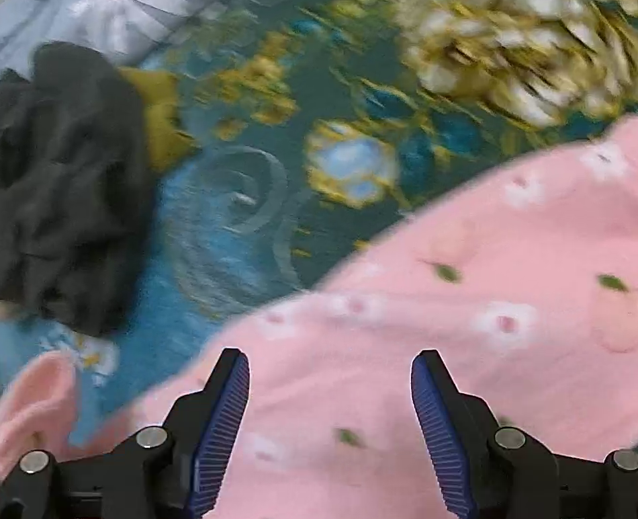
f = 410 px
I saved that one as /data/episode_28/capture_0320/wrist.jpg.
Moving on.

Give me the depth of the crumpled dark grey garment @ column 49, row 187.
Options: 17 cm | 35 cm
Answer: 35 cm
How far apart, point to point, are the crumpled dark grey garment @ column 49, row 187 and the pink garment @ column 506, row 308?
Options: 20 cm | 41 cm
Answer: 41 cm
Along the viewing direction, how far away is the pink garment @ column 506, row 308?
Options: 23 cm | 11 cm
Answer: 23 cm
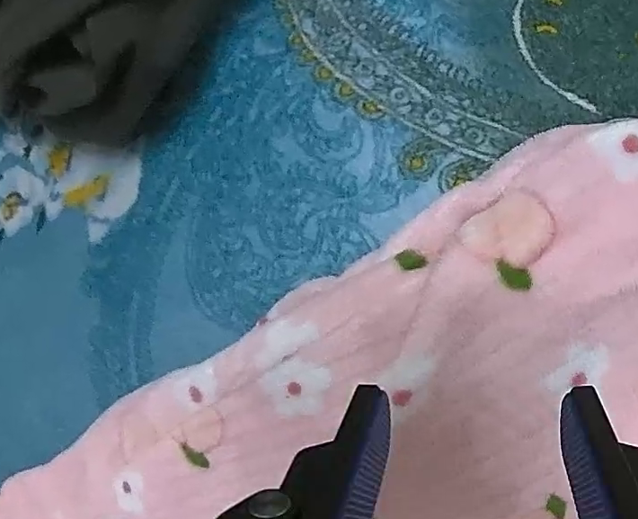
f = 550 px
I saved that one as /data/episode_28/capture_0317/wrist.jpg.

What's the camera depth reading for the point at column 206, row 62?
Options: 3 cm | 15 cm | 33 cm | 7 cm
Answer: 33 cm
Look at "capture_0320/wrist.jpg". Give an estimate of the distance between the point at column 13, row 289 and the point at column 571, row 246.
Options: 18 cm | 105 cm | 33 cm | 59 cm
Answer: 59 cm
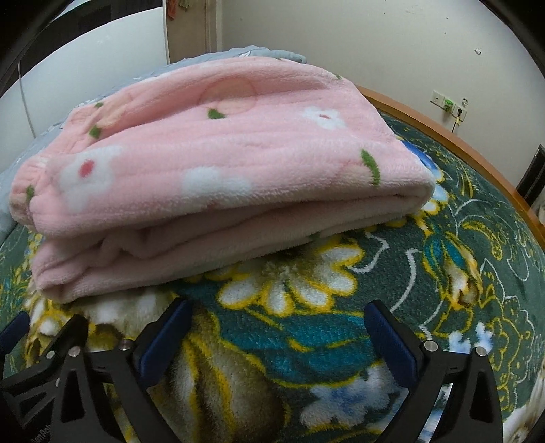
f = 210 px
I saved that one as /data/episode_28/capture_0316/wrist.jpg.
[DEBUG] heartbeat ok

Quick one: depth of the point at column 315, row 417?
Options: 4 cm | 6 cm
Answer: 6 cm
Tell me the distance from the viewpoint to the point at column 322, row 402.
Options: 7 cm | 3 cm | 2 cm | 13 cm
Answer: 7 cm
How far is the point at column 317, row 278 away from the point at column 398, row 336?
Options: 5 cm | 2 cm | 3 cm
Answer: 5 cm
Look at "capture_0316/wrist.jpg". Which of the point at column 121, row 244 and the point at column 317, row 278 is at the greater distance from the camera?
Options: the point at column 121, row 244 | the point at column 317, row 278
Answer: the point at column 317, row 278
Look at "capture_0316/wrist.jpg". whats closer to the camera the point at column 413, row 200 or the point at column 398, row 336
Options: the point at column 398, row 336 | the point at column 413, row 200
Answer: the point at column 398, row 336
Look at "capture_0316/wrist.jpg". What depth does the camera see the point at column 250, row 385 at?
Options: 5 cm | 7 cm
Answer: 7 cm
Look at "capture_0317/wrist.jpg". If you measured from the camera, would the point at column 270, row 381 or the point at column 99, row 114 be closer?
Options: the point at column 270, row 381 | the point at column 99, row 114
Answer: the point at column 270, row 381
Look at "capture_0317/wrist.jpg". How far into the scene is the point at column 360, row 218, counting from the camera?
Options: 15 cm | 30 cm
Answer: 30 cm
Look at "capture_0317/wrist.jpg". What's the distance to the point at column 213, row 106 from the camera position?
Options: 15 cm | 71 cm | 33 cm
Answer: 33 cm
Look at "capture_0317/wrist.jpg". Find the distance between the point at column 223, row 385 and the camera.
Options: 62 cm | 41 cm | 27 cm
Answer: 27 cm
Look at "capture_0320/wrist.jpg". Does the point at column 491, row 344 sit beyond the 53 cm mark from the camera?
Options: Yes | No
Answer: No
